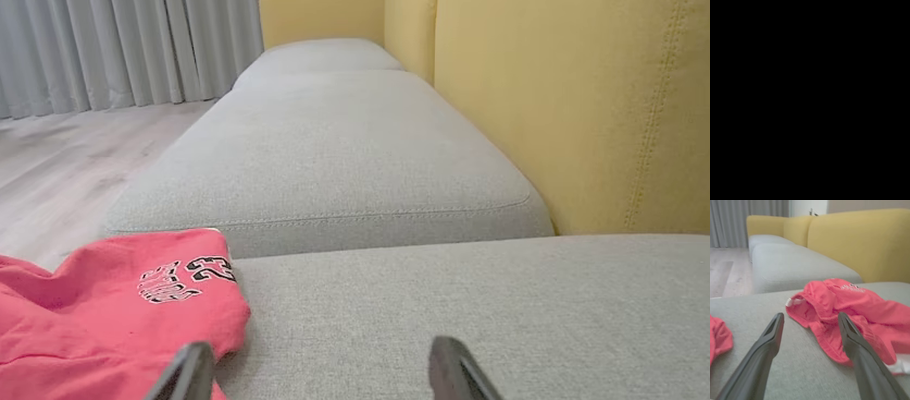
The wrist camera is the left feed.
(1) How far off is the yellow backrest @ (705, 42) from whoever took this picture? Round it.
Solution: 50 centimetres
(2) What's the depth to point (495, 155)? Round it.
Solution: 76 centimetres
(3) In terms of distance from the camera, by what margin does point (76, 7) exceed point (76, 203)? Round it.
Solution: 155 centimetres
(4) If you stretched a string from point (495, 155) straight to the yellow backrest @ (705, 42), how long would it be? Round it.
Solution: 29 centimetres
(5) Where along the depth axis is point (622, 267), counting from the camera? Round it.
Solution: 39 centimetres
